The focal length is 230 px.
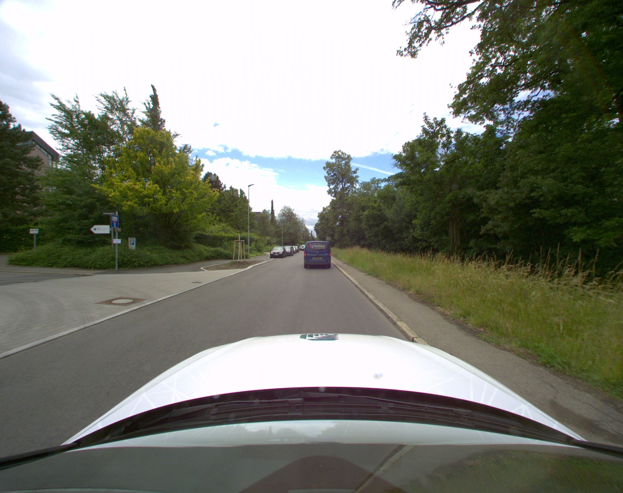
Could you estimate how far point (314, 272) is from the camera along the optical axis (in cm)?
1338

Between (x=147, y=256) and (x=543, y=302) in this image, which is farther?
(x=147, y=256)

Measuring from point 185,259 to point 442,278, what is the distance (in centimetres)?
1730

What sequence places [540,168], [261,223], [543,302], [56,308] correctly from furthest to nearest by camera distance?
[261,223], [540,168], [56,308], [543,302]

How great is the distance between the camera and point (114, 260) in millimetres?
12715

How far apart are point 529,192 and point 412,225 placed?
14.7 meters

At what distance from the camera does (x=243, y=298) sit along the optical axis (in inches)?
269

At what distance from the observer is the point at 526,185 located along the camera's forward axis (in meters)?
8.79

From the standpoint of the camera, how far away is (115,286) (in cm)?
797

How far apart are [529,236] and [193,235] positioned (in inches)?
837

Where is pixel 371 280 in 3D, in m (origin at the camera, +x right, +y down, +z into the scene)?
(2.32, 1.44, 9.69)

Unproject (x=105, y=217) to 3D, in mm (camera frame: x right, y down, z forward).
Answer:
(-12604, -1641, 13945)

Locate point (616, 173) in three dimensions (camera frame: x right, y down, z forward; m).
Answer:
(9.84, -2.30, 7.63)

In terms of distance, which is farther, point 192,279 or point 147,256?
point 147,256

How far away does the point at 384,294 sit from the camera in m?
6.82

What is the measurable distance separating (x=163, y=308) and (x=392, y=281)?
25.2 ft

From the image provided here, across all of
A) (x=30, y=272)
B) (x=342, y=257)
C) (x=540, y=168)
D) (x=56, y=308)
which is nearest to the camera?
(x=56, y=308)

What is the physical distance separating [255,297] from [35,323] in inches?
170

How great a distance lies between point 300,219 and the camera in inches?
2983

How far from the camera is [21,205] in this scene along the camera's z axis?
818 inches

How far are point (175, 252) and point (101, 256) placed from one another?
4829 mm

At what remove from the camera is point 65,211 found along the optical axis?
1388 cm

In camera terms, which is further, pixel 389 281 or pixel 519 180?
pixel 519 180
